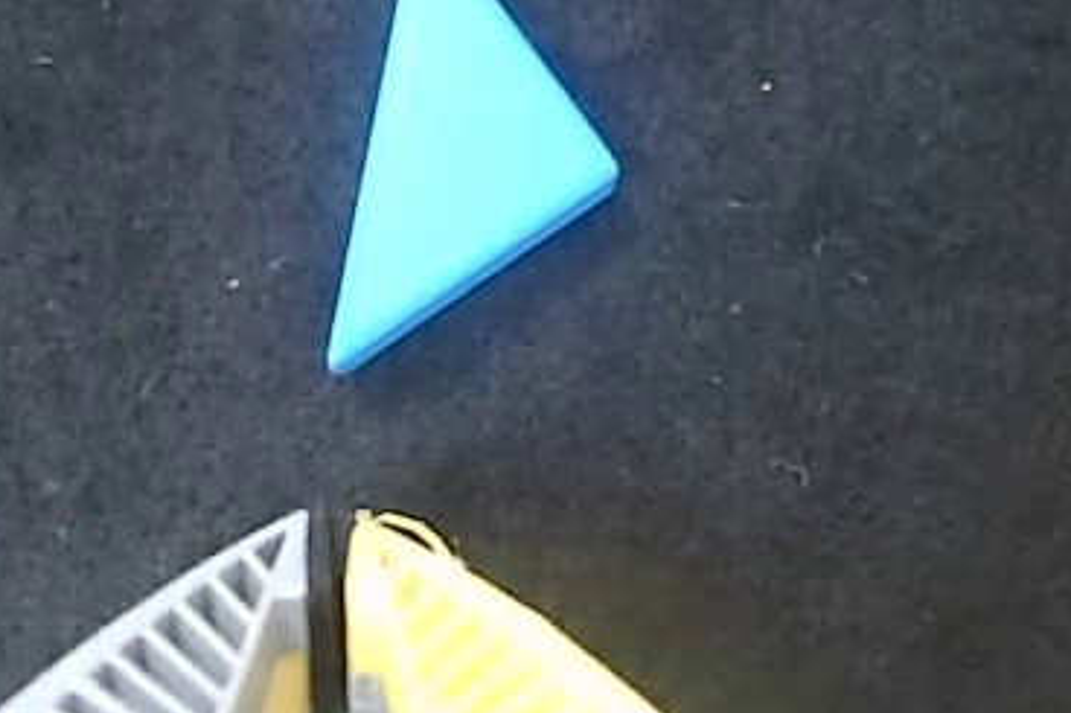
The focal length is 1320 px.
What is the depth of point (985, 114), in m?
0.131
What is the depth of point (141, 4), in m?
0.139
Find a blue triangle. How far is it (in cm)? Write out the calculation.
Location: (467, 152)
Edge pixels: (369, 138), (614, 187)
Apparent size = sqrt((614 - 369)^2 + (187 - 138)^2) = 250 px
Actual size ≈ 2.4 cm
Distance from the camera = focal length * actual size / apparent size = 1320 * 2.4 / 250 = 12.7 cm
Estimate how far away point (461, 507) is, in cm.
13.3
